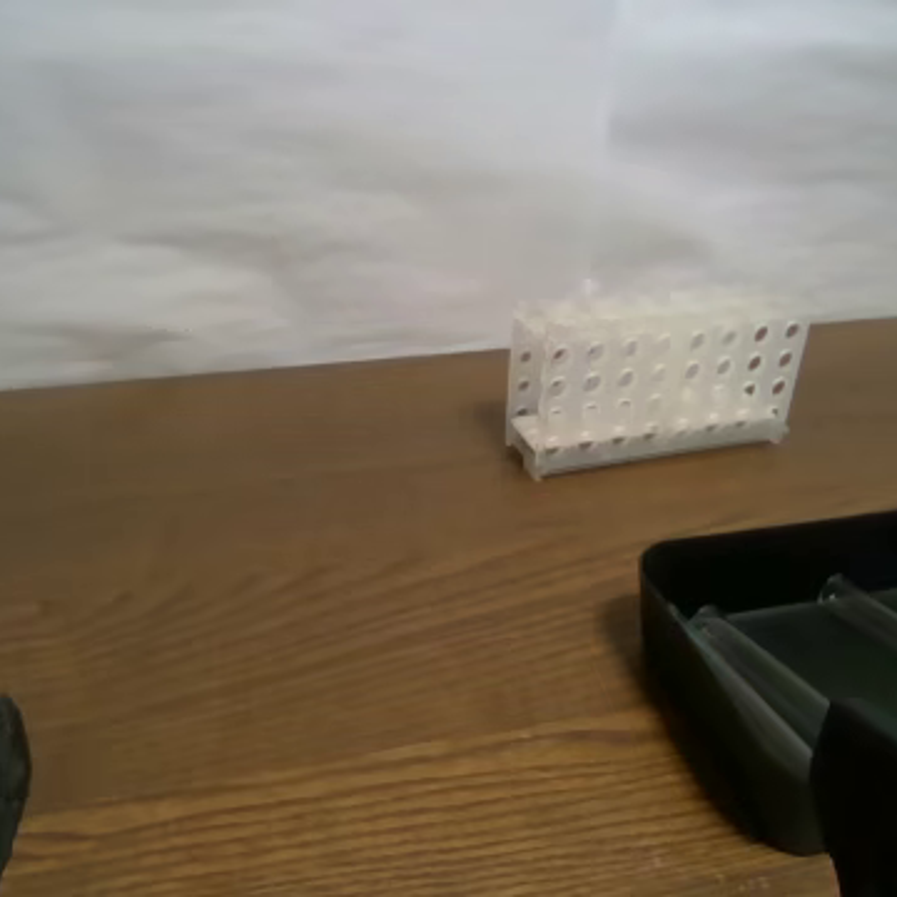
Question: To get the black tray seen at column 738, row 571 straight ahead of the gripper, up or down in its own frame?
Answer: Down.

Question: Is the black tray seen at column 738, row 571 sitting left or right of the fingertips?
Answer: Right.

